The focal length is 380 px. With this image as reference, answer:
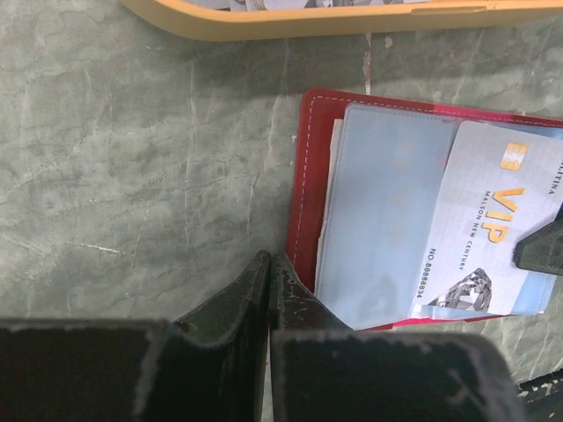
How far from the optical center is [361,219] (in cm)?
15.2

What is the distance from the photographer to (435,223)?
16.2cm

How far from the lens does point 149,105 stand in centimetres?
12.5

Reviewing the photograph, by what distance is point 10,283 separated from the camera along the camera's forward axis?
12.5 centimetres

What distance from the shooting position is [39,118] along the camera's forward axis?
0.116 meters

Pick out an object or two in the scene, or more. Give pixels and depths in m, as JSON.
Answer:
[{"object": "whitish credit card", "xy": [486, 220], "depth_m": 0.167}]

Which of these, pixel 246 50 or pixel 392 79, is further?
pixel 392 79

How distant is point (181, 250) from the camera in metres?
0.141

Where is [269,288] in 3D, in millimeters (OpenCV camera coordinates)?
(-3, 22, 106)

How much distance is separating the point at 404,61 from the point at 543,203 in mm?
94

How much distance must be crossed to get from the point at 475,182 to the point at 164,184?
127 mm

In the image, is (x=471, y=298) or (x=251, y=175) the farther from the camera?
(x=471, y=298)

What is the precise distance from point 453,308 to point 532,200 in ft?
0.200

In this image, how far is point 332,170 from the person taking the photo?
14.5 cm

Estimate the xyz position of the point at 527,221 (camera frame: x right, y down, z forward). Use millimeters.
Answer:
(113, 5, 172)

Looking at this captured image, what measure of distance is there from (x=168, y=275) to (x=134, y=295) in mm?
14

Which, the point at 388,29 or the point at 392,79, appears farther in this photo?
the point at 392,79

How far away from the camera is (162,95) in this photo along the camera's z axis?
125 mm
